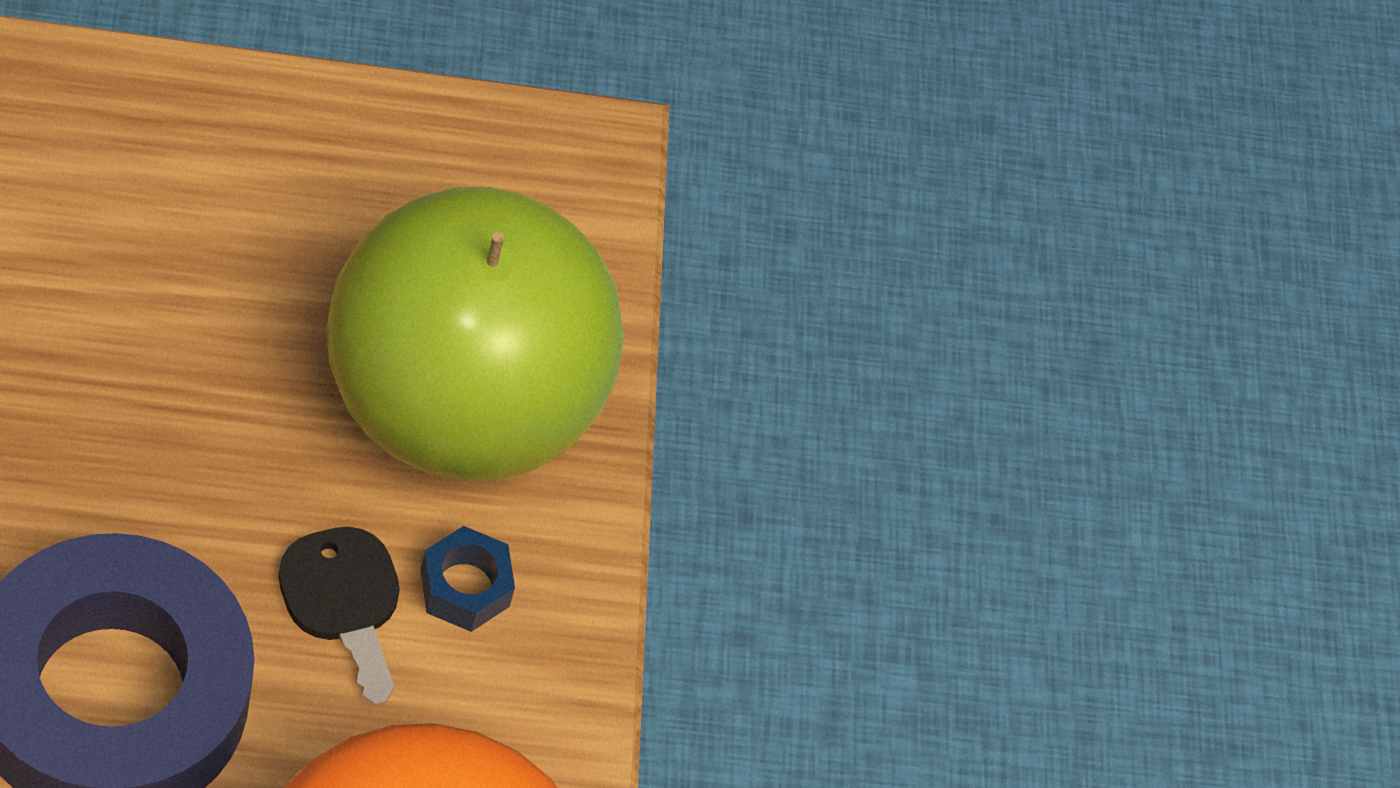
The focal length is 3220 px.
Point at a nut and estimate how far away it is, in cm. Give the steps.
Location: (475, 555)
Edges: (422, 560), (511, 597)
Apparent span = √((511 - 422)² + (597 - 560)²) = 96 px
Physical span ≈ 2.2 cm
Depth = focal length · physical span / apparent span = 3220 · 2.2 / 96 = 73.8 cm
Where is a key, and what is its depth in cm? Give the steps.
Location: (344, 598)
Edges: (307, 632), (397, 602)
Apparent span = √((397 - 307)² + (632 - 602)²) = 95 px
Physical span ≈ 2.2 cm
Depth = focal length · physical span / apparent span = 3220 · 2.2 / 95 = 74.6 cm
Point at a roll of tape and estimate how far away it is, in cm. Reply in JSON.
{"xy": [150, 608], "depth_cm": 70.4}
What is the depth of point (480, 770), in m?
0.65
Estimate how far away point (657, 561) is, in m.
1.75
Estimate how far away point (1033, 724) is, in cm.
174.7
